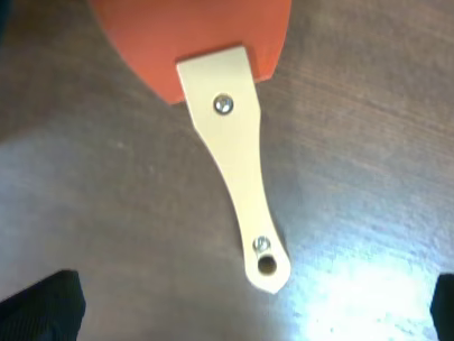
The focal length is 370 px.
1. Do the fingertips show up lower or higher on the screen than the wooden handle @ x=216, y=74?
In the image, the fingertips appear lower than the wooden handle @ x=216, y=74.
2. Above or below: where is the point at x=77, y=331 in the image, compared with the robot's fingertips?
The point at x=77, y=331 appears below the robot's fingertips in the image.
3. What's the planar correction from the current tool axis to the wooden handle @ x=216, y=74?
You'd move 0.019 meters to the left and 0.036 meters up.
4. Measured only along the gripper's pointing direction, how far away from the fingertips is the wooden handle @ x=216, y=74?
0.101 meters more.
